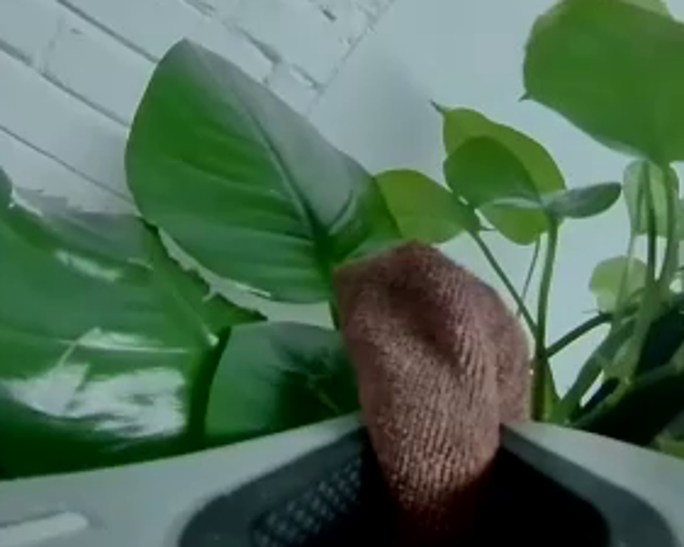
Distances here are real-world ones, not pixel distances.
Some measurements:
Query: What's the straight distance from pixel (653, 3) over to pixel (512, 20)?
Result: Just about 7.5 in.
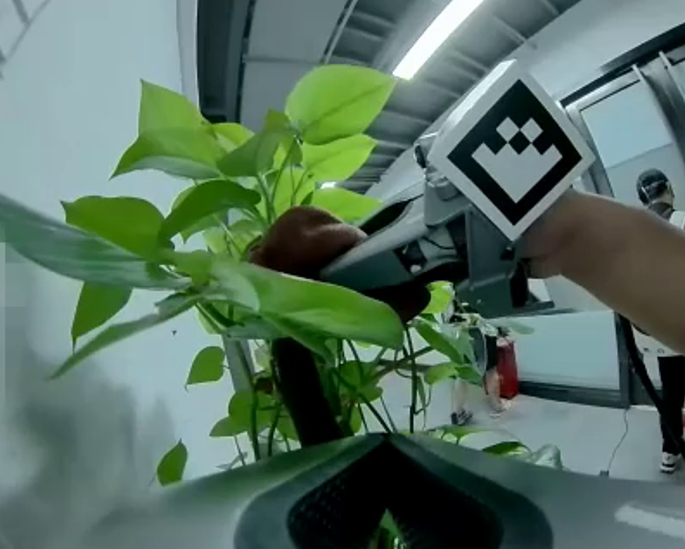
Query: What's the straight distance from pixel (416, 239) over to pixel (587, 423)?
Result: Just about 99.2 in.
